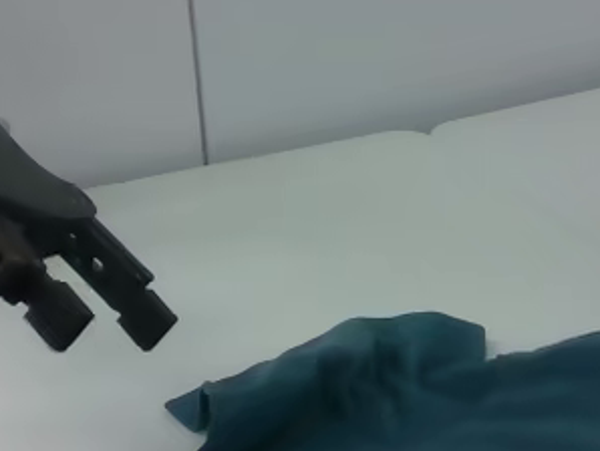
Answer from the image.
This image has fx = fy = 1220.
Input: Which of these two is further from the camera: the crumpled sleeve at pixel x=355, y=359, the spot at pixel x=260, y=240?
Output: I'd go with the spot at pixel x=260, y=240.
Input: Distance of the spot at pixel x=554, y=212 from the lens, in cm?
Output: The spot at pixel x=554, y=212 sits about 76.1 centimeters away.
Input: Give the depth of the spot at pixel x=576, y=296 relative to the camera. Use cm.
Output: Estimated at 66.0 centimeters.
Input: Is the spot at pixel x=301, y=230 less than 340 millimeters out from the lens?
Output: no
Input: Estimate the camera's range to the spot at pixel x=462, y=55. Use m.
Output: The spot at pixel x=462, y=55 sits about 0.903 meters away.
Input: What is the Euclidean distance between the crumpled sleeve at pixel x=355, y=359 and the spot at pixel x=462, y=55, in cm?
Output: It comes to 38.4 centimeters.
